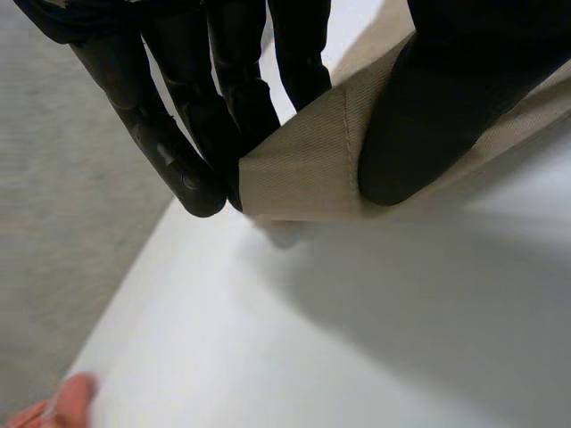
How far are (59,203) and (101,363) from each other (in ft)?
0.683

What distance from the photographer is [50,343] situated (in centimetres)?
46.5

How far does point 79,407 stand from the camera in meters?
0.320

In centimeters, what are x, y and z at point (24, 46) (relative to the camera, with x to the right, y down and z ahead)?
(-30.2, -19.6, 40.0)

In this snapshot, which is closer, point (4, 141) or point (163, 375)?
point (163, 375)

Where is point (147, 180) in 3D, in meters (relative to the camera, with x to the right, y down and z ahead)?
(-0.200, -0.053, 0.504)

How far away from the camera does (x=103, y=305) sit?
1.621 ft

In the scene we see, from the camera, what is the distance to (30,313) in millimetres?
447

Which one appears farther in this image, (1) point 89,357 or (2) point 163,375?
(1) point 89,357

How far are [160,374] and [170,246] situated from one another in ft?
0.566

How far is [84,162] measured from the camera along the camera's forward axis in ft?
1.493

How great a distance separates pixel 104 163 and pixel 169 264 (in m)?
0.190

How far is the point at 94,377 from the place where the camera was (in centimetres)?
37.8

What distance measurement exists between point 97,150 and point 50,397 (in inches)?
13.56

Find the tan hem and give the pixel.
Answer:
[303, 168]

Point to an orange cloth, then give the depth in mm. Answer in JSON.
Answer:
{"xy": [54, 407], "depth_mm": 326}

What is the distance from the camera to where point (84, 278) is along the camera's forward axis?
47.7 cm

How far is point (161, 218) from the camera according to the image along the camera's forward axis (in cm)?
51.3
